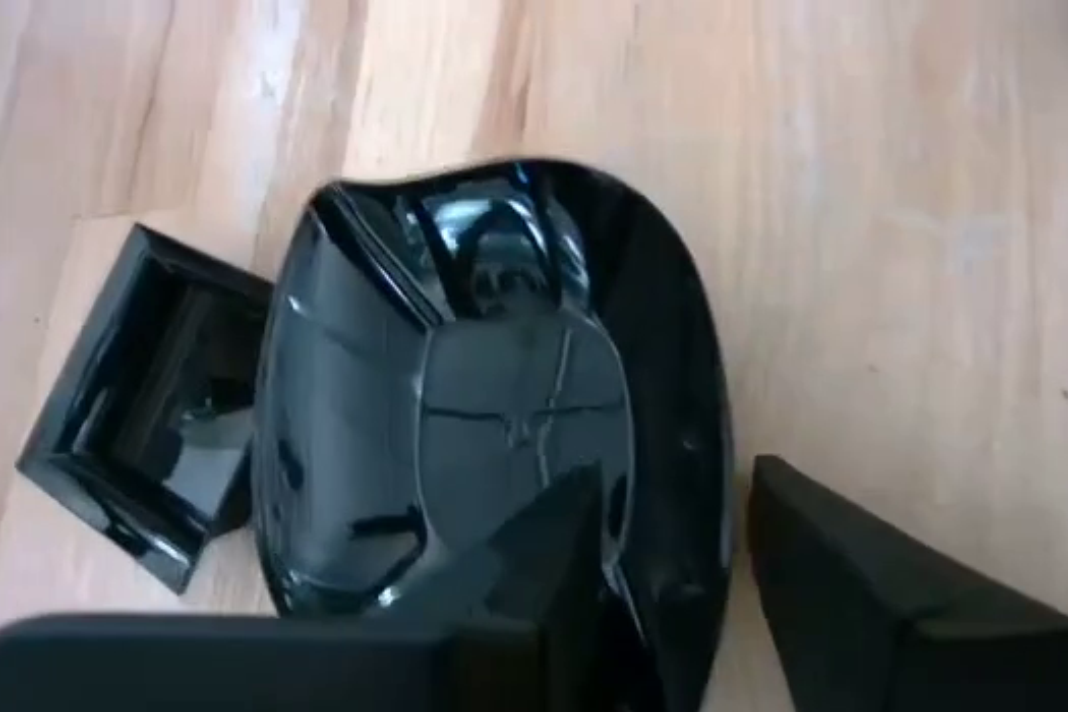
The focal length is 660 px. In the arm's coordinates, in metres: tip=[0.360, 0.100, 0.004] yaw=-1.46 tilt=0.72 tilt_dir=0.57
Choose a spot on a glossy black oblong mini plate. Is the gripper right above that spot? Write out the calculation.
Glossy black oblong mini plate: pixel (135, 456)
Spot straight below the gripper: (678, 486)
Gap right in the picture ≈ -0.122 m
Gap up in the picture ≈ 0.010 m
Picture right, in the arm's axes = (cos(yaw), sin(yaw)) = (cos(-1.46), sin(-1.46)) = (0.111, -0.994)
Picture up, in the arm's axes = (-sin(yaw), cos(yaw)) = (0.994, 0.111)
Move = gap right · picture right + gap up · picture up = -0.122 · (0.111, -0.994) + 0.010 · (0.994, 0.111) = (-0.004, 0.122) m
Target = tip + move = (0.360, 0.100) + (-0.004, 0.122) = (0.356, 0.222) m
Length of the move = √((-0.004)² + 0.122²) = 0.122 m
Lined up (within 0.02 m)? 0.122 ≥ 0.02, so no
